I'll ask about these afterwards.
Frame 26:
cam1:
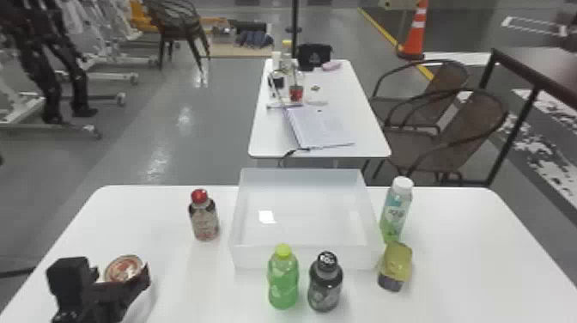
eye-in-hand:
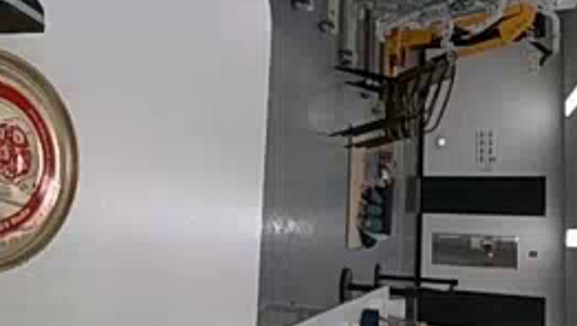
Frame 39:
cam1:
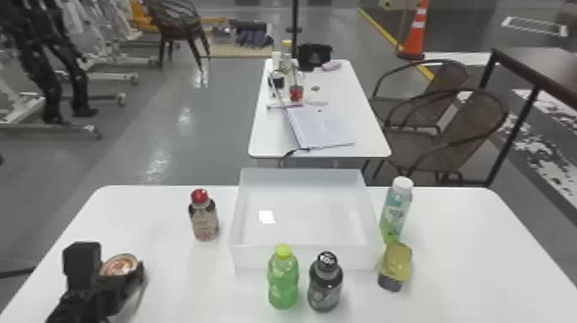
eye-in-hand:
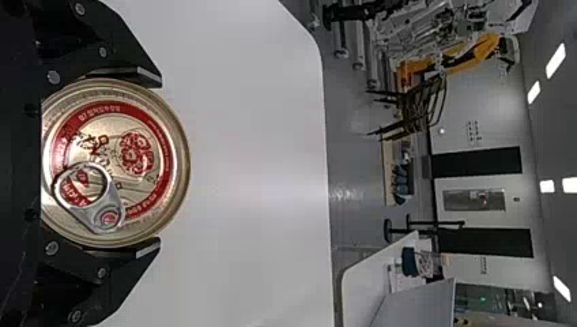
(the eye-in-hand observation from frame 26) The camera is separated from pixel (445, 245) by 9.617 meters.
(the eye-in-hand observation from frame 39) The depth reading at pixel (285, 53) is 0.349 meters.
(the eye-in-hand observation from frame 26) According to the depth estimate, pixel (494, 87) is 9.552 meters from the camera.
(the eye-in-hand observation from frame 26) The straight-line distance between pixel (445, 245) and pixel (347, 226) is 5.829 meters.
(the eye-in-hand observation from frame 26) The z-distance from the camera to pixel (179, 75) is 0.333 meters.
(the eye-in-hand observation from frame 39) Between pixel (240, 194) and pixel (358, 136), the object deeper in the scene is pixel (358, 136).
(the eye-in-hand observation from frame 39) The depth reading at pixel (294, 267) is 0.319 meters.
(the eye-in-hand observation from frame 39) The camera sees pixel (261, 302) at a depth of 0.265 meters.
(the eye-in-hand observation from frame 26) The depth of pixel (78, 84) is 0.242 meters.
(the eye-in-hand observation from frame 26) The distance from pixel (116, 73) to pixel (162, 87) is 0.045 meters.
